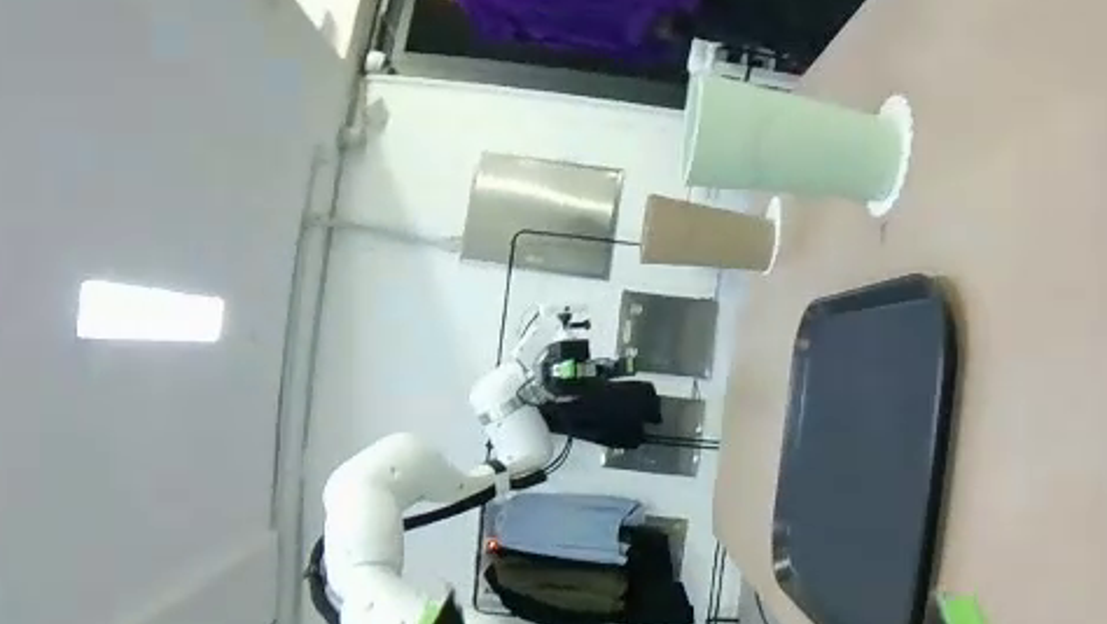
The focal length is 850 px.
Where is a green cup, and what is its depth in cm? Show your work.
Location: (755, 136)
Edges: (789, 192), (800, 96)
Span in pixels = √((800 − 789)² + (192 − 96)²) = 97 px
Actual span ≈ 7.2 cm
Depth = focal length × actual span ÷ span in pixels = 850 × 7.2 ÷ 97 = 63.1 cm
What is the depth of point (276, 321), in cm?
385.9
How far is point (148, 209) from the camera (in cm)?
251.8
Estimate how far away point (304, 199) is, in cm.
398.8
